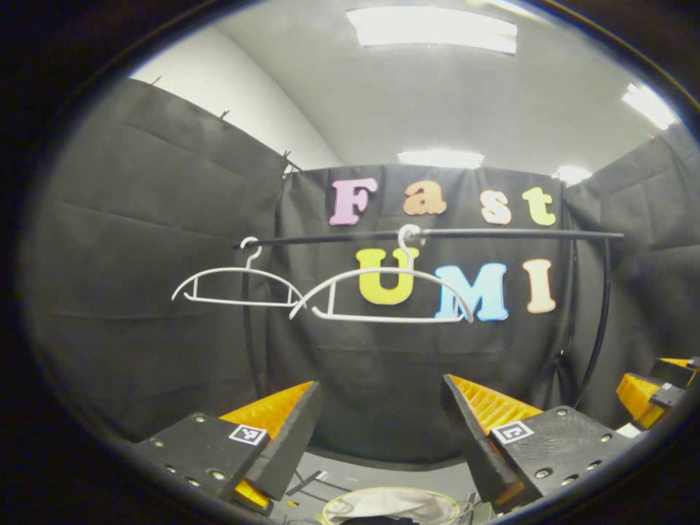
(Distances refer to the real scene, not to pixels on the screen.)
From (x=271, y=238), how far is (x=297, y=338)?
29.87 inches

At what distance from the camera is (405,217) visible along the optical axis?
1269 millimetres

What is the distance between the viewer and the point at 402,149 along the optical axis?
323.2 centimetres

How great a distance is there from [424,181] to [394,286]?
753 millimetres

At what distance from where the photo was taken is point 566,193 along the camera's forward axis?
0.718 meters

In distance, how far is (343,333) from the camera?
1067 mm

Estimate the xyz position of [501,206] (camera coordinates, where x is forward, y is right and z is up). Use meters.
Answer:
(0.963, 0.753, 0.328)

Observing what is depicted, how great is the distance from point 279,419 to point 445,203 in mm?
1291

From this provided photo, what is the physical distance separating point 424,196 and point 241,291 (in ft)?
3.938

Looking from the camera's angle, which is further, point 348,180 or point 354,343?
point 348,180

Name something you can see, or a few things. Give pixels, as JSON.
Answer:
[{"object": "booth cloth", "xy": [131, 241]}, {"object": "black rail", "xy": [437, 234]}]

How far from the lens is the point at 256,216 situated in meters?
1.356

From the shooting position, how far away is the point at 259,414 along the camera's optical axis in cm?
9.4

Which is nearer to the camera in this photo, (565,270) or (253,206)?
(565,270)

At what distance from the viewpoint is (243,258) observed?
1225 mm

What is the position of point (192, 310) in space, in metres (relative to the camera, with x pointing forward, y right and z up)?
(0.855, -0.720, -0.235)

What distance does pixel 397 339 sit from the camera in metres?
0.979

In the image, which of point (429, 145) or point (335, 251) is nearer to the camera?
point (335, 251)
